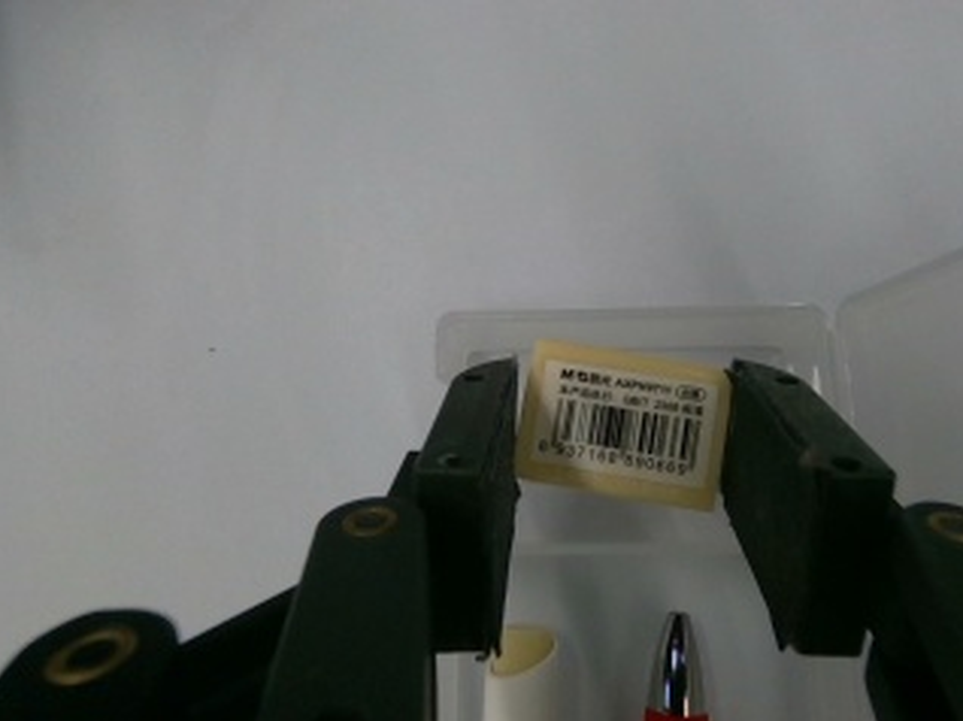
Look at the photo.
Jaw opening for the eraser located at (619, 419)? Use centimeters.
2.7 cm

